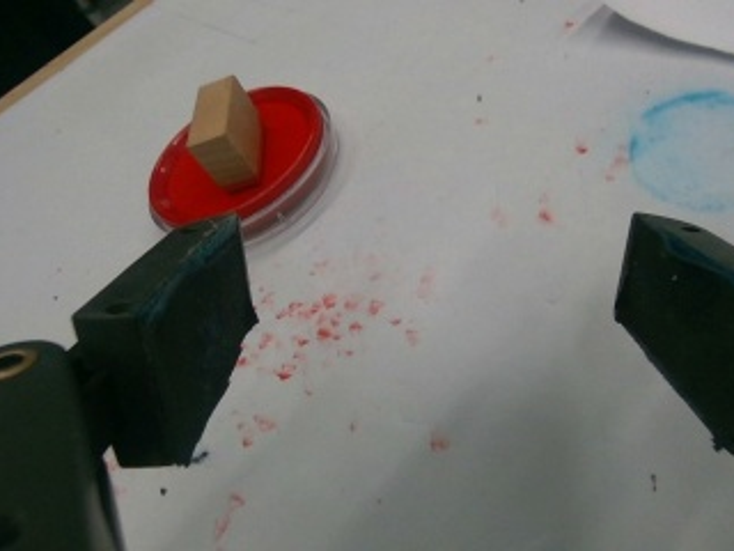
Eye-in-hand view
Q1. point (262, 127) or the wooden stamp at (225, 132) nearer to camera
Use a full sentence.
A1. Looking at point (262, 127) and the wooden stamp at (225, 132), what sits nearer the lens is the wooden stamp at (225, 132).

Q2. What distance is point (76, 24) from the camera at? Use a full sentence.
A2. From the lens, point (76, 24) is about 1463 mm away.

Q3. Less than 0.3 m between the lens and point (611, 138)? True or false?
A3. True.

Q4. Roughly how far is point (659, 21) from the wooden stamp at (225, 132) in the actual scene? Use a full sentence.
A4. Taking depth into account, point (659, 21) and the wooden stamp at (225, 132) are 160 mm apart.

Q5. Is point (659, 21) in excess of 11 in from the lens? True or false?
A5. False.

